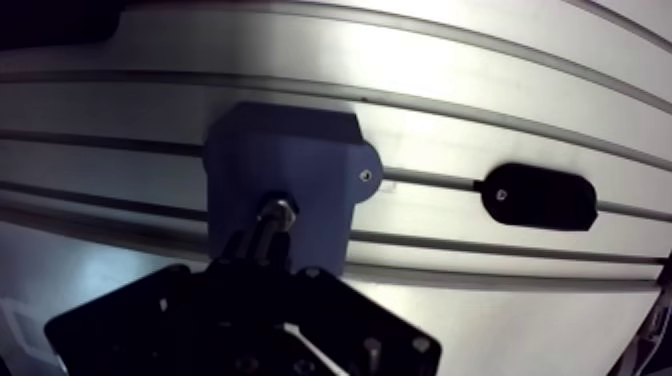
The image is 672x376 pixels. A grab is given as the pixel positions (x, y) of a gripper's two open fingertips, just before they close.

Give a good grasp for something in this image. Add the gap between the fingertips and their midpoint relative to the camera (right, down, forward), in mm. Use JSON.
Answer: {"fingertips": [[526, 243], [554, 150]], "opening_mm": 76, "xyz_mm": [155, 1, 255]}

